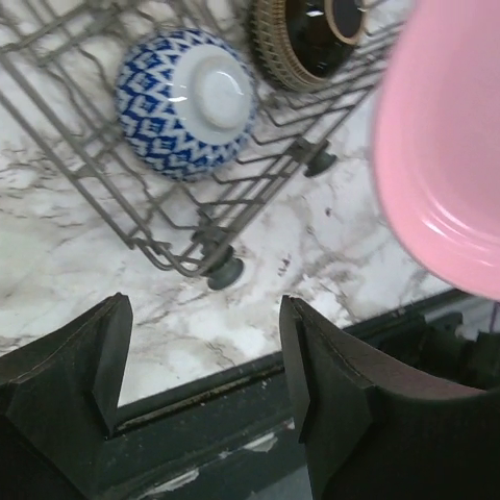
If the two vertical halves of the frame changed places, would the part of the pink white-dotted plate at (464, 145) be found to the left of the centre line?
Answer:
Yes
Suppose the pink white-dotted plate at (464, 145) gets bumped rightward in the photo. Does that move it toward the centre?
Answer:
No
